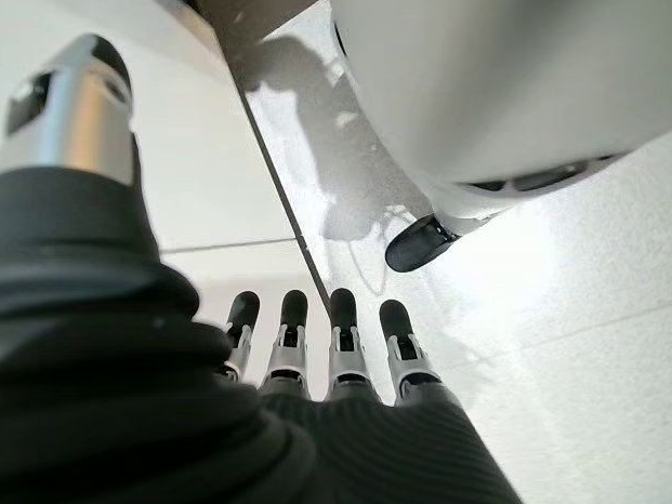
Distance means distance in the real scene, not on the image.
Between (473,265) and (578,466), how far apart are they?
1.058ft

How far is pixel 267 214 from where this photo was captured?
19.20 inches

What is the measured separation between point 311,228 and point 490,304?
1.055ft

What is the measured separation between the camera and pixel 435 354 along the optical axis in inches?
23.60

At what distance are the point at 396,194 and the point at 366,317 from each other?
225mm

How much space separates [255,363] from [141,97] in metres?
0.29

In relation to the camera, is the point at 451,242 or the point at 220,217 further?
the point at 451,242

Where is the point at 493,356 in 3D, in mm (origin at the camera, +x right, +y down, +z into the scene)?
(247, 163, 580)

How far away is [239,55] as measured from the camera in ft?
2.12

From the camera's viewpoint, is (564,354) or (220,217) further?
(564,354)

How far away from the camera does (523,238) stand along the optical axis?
56.1cm

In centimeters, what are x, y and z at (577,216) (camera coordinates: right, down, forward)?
(35.3, -5.4, 54.3)

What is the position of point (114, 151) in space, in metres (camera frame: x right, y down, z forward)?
(-0.047, -0.021, 0.068)

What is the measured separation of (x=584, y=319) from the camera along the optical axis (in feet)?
1.81

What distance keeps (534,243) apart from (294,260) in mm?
368

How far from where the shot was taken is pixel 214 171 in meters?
0.40

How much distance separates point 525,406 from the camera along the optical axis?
575 mm

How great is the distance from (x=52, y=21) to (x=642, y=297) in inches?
29.84

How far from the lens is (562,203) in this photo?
21.49 inches

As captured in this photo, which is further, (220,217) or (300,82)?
(300,82)

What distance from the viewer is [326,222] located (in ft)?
2.05
